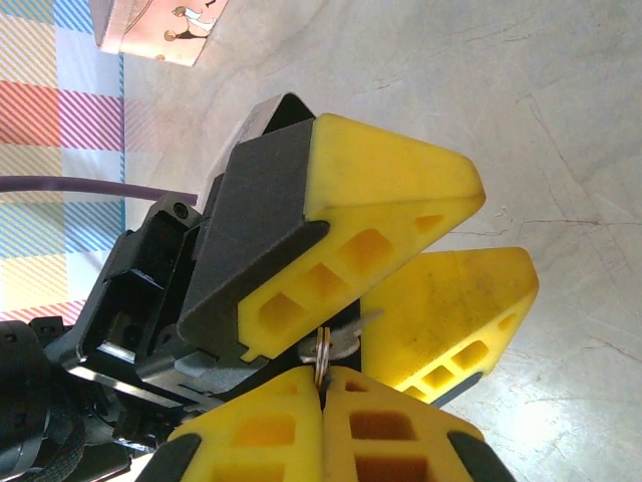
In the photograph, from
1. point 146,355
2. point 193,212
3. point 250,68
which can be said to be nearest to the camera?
point 146,355

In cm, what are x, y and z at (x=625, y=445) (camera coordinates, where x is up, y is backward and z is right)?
(-7.6, -14.7, 11.6)

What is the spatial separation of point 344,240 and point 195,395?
57 mm

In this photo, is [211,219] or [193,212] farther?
[193,212]

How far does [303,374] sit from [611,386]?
5.28 inches

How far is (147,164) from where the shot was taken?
53.5cm

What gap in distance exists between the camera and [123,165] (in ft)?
2.252

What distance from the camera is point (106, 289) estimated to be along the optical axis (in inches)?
4.07

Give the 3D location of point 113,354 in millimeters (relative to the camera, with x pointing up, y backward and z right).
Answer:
(-28, -98, -51)

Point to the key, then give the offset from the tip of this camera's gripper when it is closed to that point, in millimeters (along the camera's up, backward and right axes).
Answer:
(323,347), offset (11, 3, 0)

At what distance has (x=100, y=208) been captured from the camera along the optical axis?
0.681 meters

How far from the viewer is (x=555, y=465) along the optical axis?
6.55 inches

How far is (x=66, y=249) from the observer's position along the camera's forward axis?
0.664 metres

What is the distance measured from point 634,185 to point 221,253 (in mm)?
146

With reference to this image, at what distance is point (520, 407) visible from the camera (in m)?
0.176

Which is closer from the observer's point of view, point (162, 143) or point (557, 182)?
point (557, 182)

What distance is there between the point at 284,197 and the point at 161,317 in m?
0.048

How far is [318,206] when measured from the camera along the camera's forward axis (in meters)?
0.071
